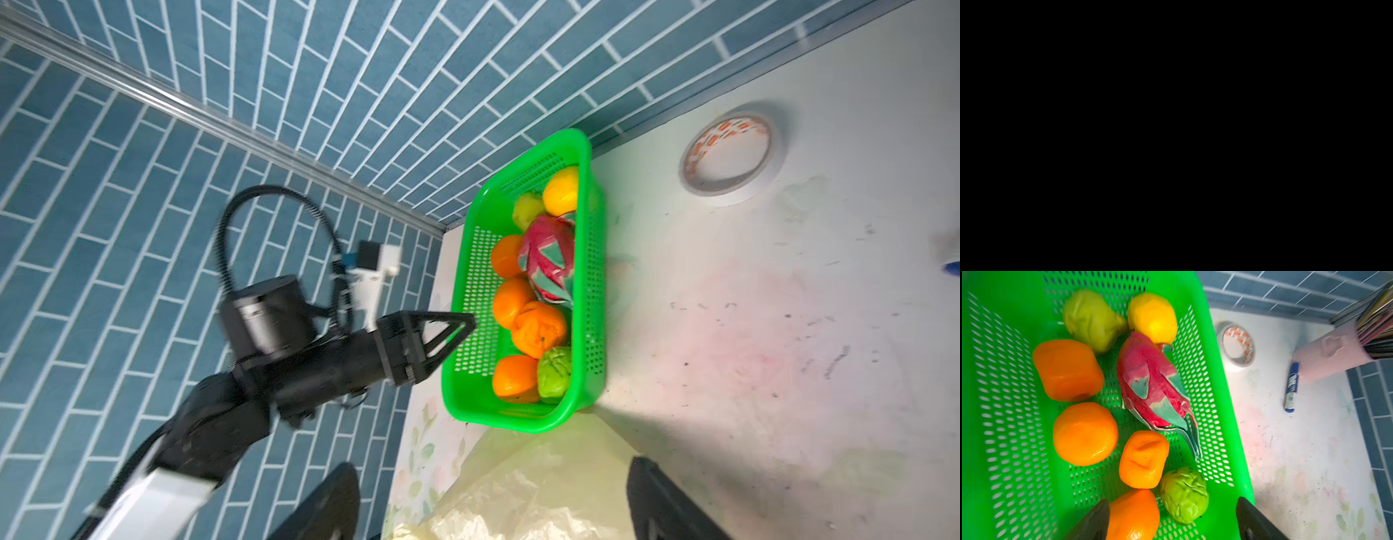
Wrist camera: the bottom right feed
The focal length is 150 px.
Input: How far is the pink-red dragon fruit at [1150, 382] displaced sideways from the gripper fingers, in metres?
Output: Left by 0.023 metres
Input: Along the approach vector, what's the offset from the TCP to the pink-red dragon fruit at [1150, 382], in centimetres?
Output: About 11.6 centimetres
